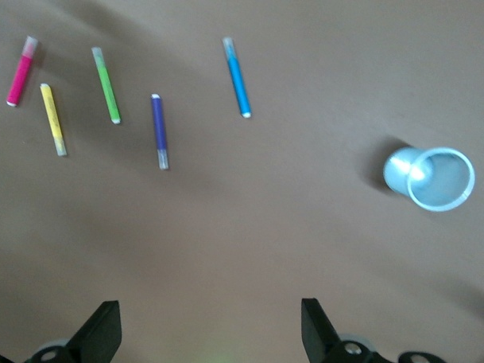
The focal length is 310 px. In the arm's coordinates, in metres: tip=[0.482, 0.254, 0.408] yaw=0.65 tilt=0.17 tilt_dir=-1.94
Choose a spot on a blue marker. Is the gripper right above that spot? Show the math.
Blue marker: pixel (237, 77)
Spot straight below the gripper: (255, 179)
Gap right in the image: about -0.030 m
Gap up in the image: about 0.176 m
Image right, in the arm's axes = (cos(yaw), sin(yaw)) = (cos(0.65), sin(0.65)) = (0.796, 0.605)
Image up, in the arm's axes = (-sin(yaw), cos(yaw)) = (-0.605, 0.796)
Move = gap right * image right + gap up * image up = -0.030 * (0.796, 0.605) + 0.176 * (-0.605, 0.796) = (-0.130, 0.122) m
Goal = tip + move = (0.482, 0.254) + (-0.130, 0.122) = (0.352, 0.376) m
Length of the move = sqrt((-0.130)^2 + 0.122^2) = 0.178 m
Lined up (within 0.02 m)? 0.178 >= 0.02, so no
